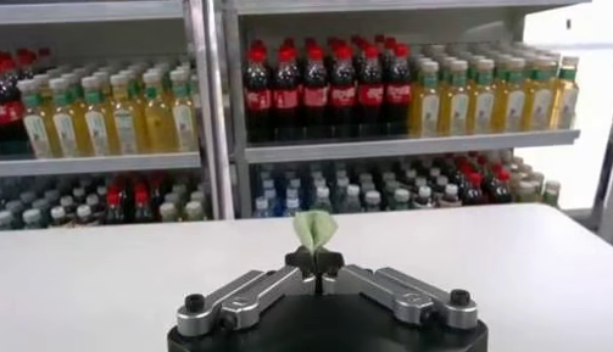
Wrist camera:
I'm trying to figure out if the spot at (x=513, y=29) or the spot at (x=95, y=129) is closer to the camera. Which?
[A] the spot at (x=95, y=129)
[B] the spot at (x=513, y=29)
[A]
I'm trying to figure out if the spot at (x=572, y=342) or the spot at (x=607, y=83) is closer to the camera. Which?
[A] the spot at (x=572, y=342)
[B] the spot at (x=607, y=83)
[A]
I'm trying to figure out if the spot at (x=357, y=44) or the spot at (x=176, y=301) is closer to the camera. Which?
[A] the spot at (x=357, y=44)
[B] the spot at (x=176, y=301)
[B]
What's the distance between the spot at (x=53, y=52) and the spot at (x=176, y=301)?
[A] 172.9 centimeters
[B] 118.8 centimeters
[B]
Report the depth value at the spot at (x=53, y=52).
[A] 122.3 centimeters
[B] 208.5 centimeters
[A]
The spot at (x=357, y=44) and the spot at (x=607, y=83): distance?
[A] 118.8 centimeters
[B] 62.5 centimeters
[A]
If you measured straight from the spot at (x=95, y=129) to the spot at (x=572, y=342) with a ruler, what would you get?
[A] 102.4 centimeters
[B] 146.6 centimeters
[A]
